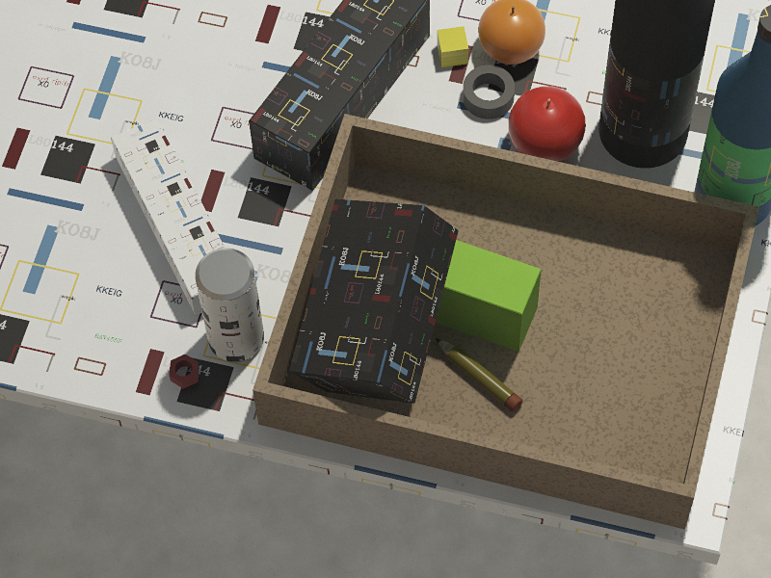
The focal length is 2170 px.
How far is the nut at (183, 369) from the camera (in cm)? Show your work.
Physical size: about 3.1 cm
Edges: (182, 387), (185, 355)
Size in pixels = sqrt((185 - 182)^2 + (387 - 355)^2) = 32 px
Distance from the camera = focal length * physical size / size in pixels = 2170 * 3.1 / 32 = 210.2 cm
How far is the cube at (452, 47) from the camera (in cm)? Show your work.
Physical size: about 3.7 cm
Edges: (450, 28), (455, 65)
Size in pixels = sqrt((455 - 450)^2 + (65 - 28)^2) = 37 px
Distance from the camera = focal length * physical size / size in pixels = 2170 * 3.7 / 37 = 217.0 cm
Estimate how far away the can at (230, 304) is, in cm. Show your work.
Physical size: about 5.2 cm
Edges: (201, 310), (258, 300)
Size in pixels = sqrt((258 - 201)^2 + (310 - 300)^2) = 58 px
Distance from the camera = focal length * physical size / size in pixels = 2170 * 5.2 / 58 = 194.6 cm
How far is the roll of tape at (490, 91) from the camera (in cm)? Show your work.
Physical size: about 5.0 cm
Edges: (463, 91), (514, 91)
Size in pixels = 514 - 463 = 51 px
Distance from the camera = focal length * physical size / size in pixels = 2170 * 5.0 / 51 = 212.7 cm
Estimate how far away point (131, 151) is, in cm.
209.5
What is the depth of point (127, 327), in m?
2.051
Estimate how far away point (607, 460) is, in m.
1.976
